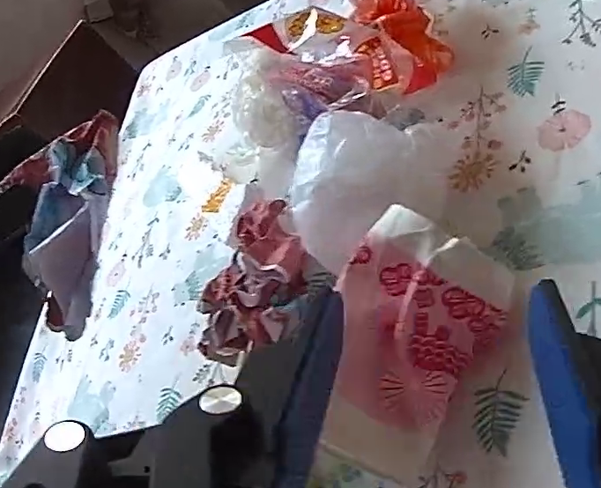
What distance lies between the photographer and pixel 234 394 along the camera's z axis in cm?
8.6

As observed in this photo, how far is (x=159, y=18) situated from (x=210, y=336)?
145.6 cm

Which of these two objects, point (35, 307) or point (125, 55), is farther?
point (125, 55)

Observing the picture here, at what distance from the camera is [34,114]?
0.670 metres

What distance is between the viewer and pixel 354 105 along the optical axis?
226 millimetres

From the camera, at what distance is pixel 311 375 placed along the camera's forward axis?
0.097 meters

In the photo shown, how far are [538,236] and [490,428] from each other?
73 mm

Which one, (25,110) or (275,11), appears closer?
(275,11)

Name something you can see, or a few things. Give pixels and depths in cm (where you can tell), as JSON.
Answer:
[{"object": "crumpled red-and-white patterned wrapper", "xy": [256, 275], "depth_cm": 22.7}, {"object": "clear plastic bag", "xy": [358, 178]}, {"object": "orange-and-white snack bag", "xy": [371, 46], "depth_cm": 21.4}, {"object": "pink-printed paper cup", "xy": [424, 336], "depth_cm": 16.7}]

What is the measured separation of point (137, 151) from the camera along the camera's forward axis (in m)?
0.459

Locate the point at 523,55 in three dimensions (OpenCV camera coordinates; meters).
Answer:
(0.105, -0.089, 0.231)

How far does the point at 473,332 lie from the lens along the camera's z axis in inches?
6.76

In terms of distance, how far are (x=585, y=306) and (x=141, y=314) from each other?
0.260 meters

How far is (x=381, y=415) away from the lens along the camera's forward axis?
6.53 inches

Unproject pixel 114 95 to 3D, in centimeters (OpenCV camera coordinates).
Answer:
(-28.6, -20.6, 75.7)

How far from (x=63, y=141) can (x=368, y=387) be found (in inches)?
6.93

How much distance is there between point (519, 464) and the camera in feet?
0.497

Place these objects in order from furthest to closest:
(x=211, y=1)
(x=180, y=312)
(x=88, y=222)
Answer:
(x=211, y=1) → (x=180, y=312) → (x=88, y=222)
